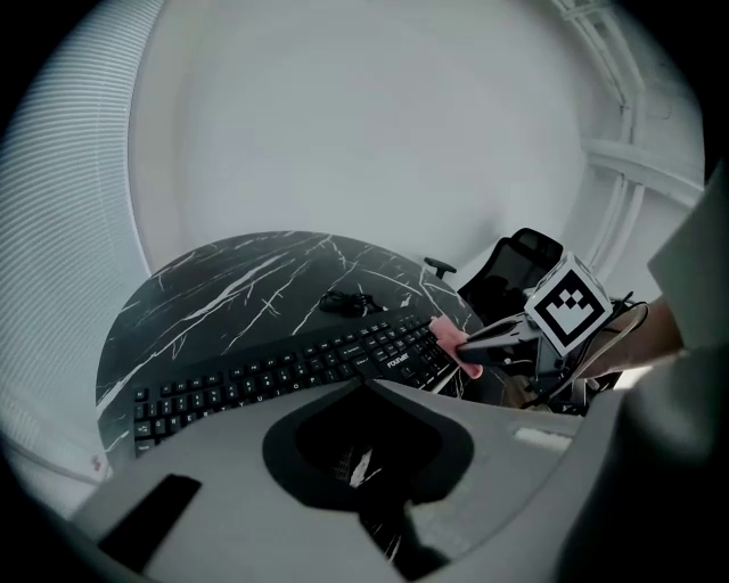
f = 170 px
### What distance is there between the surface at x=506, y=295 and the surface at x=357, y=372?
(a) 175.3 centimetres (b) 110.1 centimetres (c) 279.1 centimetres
b

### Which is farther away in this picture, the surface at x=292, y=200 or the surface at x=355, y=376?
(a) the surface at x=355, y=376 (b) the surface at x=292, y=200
b

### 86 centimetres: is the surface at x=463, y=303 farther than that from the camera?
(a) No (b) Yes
a

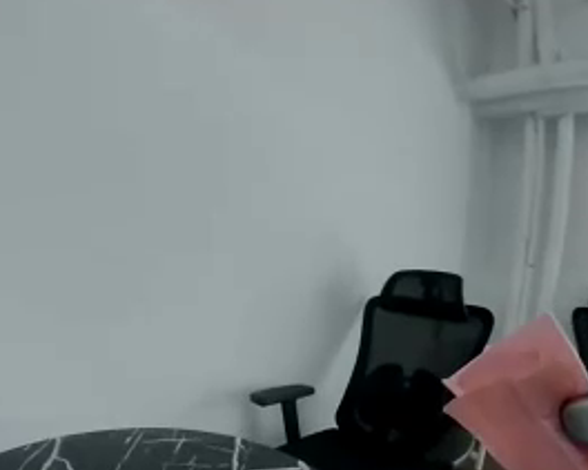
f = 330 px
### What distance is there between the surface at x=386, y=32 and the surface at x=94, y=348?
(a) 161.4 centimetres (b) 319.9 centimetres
a

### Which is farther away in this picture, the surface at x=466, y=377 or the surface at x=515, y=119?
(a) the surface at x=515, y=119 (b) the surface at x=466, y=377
a

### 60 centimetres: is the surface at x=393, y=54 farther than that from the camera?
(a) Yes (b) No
a

